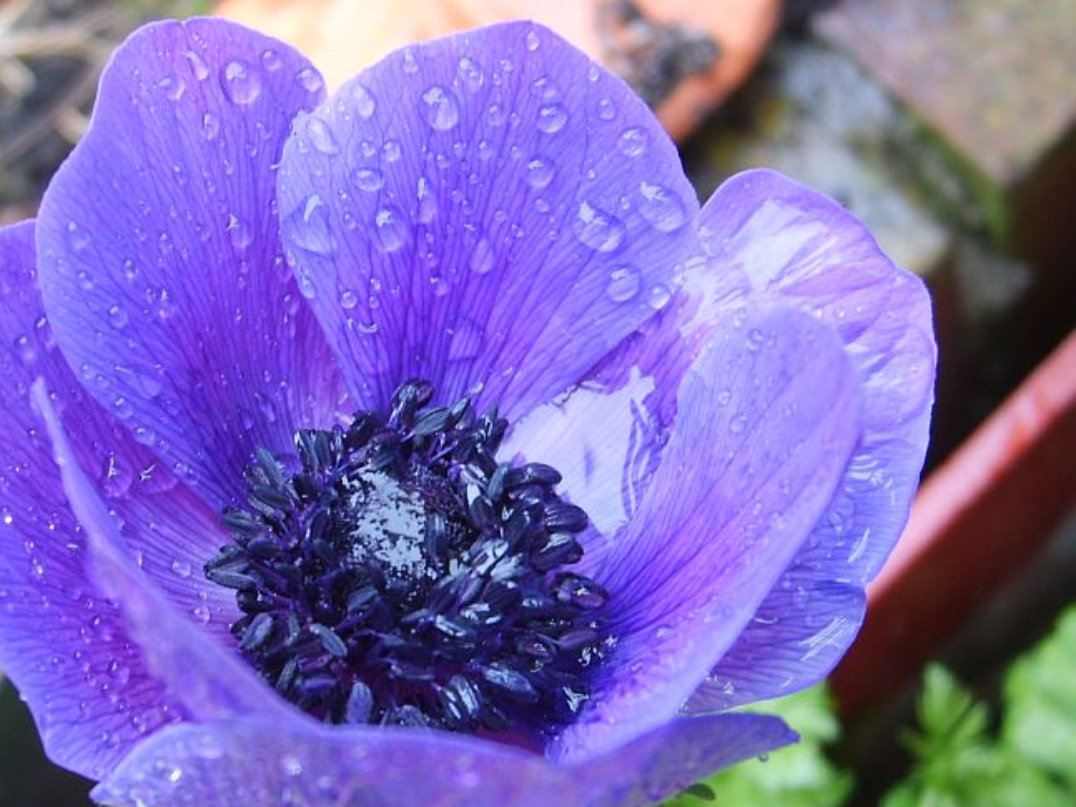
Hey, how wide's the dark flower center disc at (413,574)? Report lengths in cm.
Approx. 2.5 centimeters
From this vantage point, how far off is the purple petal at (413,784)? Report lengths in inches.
Approx. 4.1 inches
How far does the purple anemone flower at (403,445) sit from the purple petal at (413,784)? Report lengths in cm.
Approx. 4.1 centimeters
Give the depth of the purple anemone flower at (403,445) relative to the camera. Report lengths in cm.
Approx. 14.1 centimeters
